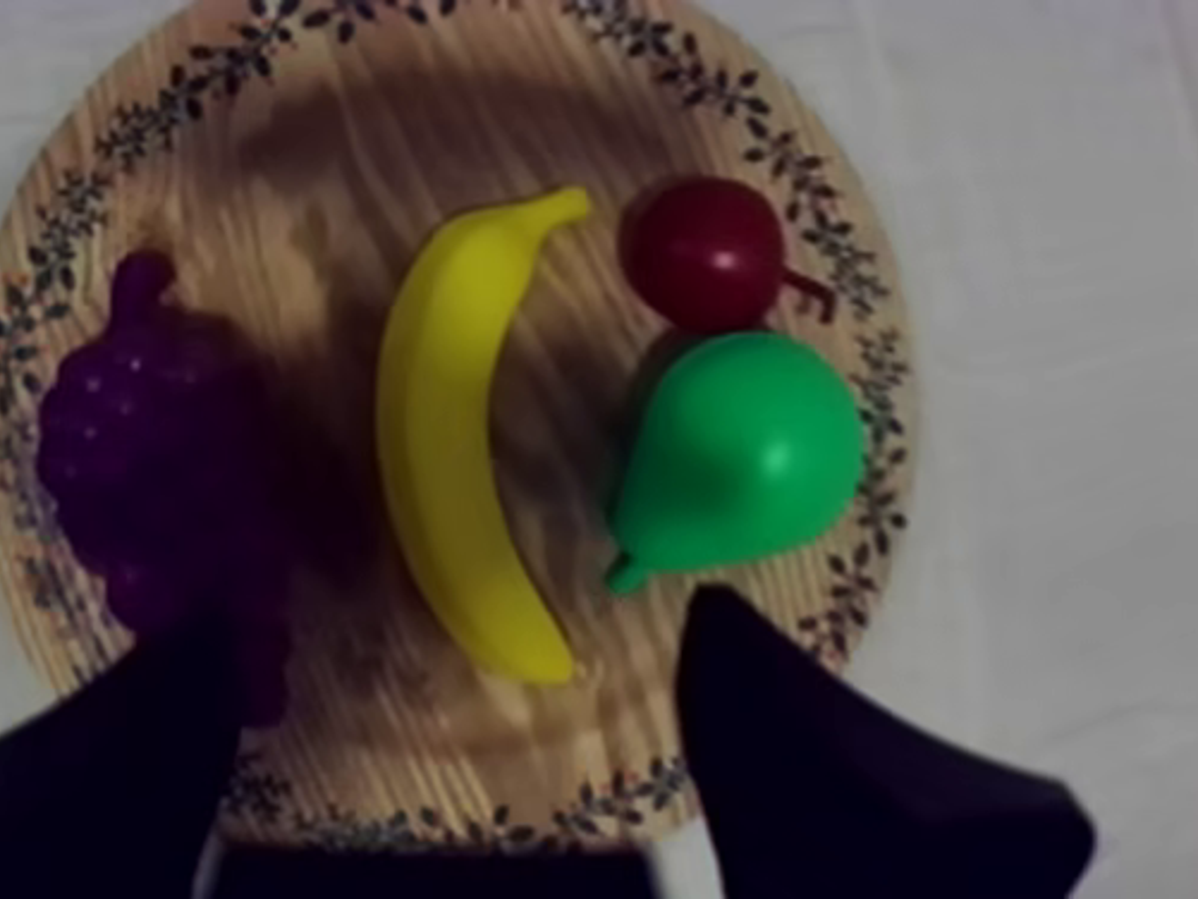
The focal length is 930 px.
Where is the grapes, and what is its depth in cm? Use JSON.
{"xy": [159, 491], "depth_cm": 21.9}
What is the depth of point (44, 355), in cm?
24.9
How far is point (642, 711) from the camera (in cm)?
29.2
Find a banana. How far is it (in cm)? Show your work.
Position in the image: (469, 455)
Edge pixels: (471, 663), (485, 209)
Span in pixels = √((485 − 471)² + (663 − 209)²) = 454 px
Physical span ≈ 13.0 cm
Depth = focal length × physical span / span in pixels = 930 × 13.0 / 454 = 26.6 cm
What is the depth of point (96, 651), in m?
0.257
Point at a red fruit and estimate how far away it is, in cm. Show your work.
Position in the image: (701, 249)
Edge pixels: (664, 189), (752, 325)
Span in pixels = √((752 − 664)² + (325 − 189)²) = 162 px
Physical span ≈ 4.6 cm
Depth = focal length × physical span / span in pixels = 930 × 4.6 / 162 = 26.4 cm
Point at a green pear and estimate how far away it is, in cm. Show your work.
Position in the image: (737, 455)
Edge pixels: (622, 475), (862, 419)
Span in pixels = √((862 − 622)² + (475 − 419)²) = 246 px
Physical span ≈ 7.0 cm
Depth = focal length × physical span / span in pixels = 930 × 7.0 / 246 = 26.5 cm
